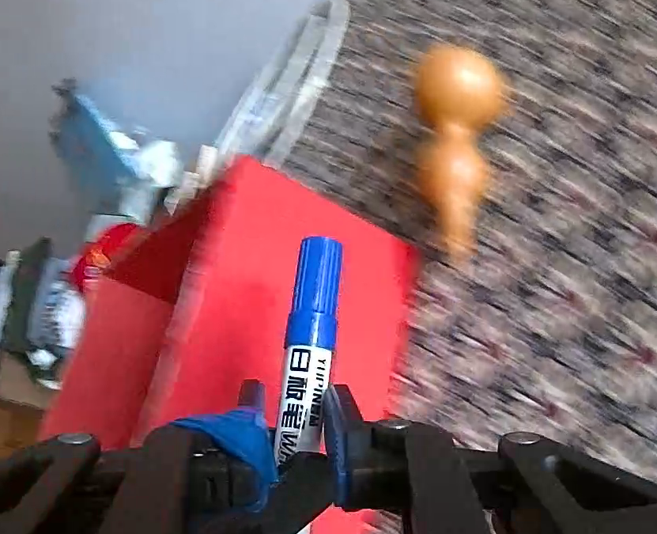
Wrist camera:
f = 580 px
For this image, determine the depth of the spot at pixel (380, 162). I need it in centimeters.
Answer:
43.5
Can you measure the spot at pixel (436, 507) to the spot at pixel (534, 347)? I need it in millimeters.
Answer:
199
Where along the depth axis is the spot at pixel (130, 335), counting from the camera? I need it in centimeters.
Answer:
52.0
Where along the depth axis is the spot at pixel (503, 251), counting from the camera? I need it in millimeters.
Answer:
293
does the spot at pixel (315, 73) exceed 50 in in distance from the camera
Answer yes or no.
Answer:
No.
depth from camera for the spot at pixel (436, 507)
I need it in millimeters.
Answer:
69
